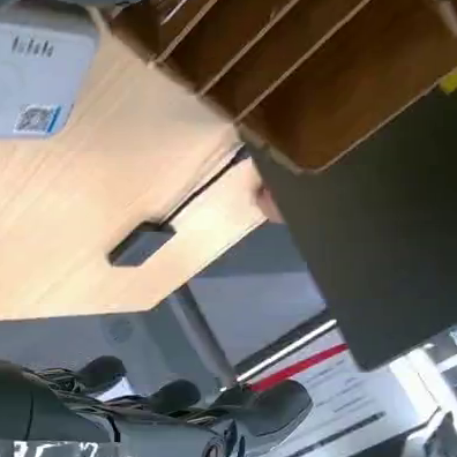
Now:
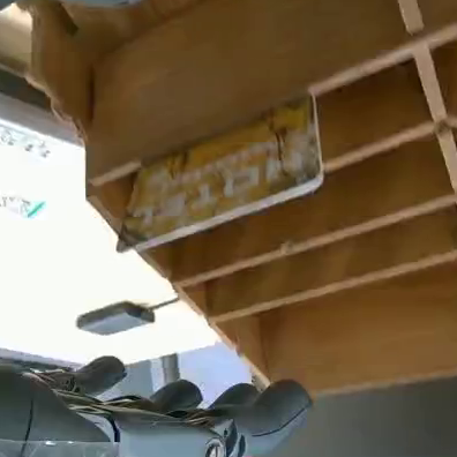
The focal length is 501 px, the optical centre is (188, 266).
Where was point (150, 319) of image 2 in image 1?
[172, 231]
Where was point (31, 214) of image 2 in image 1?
[51, 128]
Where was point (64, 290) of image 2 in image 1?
[90, 222]
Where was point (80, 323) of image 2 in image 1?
[111, 257]
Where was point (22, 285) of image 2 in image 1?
[54, 228]
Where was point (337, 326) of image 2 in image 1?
[336, 98]
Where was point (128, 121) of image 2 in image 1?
out of view
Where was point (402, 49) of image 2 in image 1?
out of view
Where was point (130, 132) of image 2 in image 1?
out of view
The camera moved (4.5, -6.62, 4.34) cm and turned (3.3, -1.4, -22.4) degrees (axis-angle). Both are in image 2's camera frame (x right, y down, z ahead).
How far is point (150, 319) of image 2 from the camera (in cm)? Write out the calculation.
In image 1: (172, 231)
Lens distortion: small
With the camera's turn undone = (172, 231) rotated by (-3.3, 1.4, 22.4) degrees = (193, 258)
Parallax in y = 258 - 319 = -61 px
Pixels from centre = 258 - 266 = -8 px
Depth = (focal length * move down - pixels from centre * move ahead) / parallax = (501 * (-6.62) - (-8) * 4.34) / (-61) = (-3316.62 - (-34.72)) / (-61) = -3281.9 / (-61) = 53.8 cm
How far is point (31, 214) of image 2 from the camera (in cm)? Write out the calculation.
In image 1: (51, 128)
Lens distortion: small
With the camera's turn undone = (51, 128) rotated by (-3.3, 1.4, 22.4) degrees = (122, 120)
Parallax in y = 120 - 214 = -94 px
Pixels from centre = 120 - 266 = -146 px
Depth = (focal length * move down - pixels from centre * move ahead) / parallax = (501 * (-6.62) - (-146) * 4.34) / (-94) = (-3316.62 - (-633.64)) / (-94) = -2682.98 / (-94) = 28.5 cm
